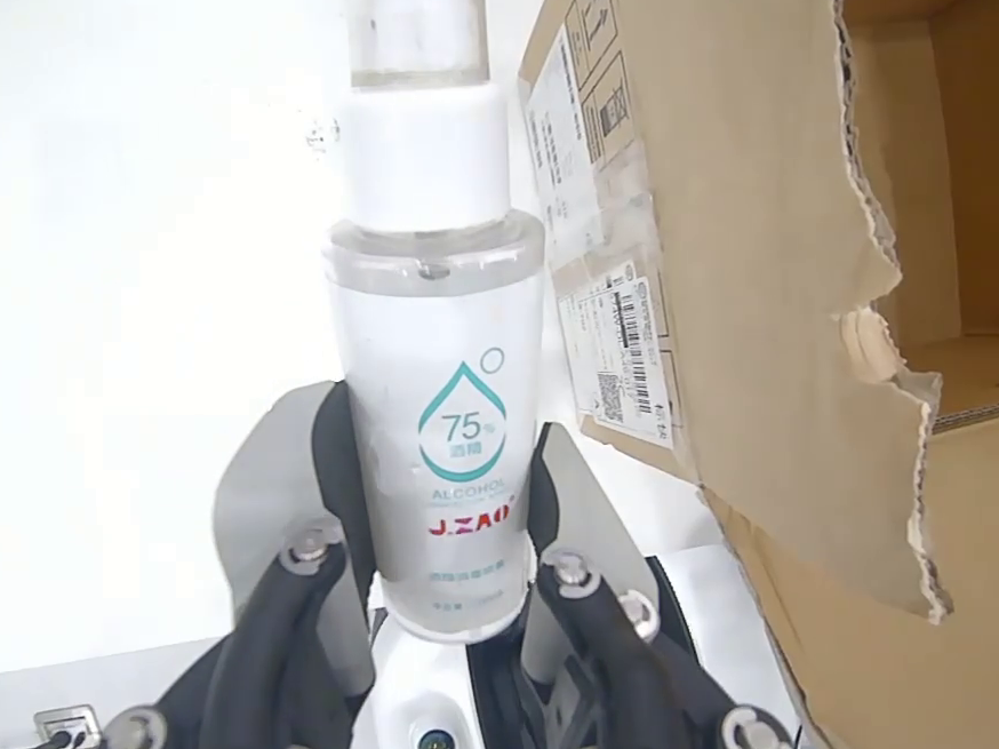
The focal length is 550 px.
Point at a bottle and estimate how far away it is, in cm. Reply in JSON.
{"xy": [436, 280], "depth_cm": 8.8}
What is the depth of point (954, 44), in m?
0.329
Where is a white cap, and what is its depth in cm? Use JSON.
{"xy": [425, 137], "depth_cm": 8.2}
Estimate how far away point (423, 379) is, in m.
0.096
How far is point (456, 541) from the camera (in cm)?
11.5
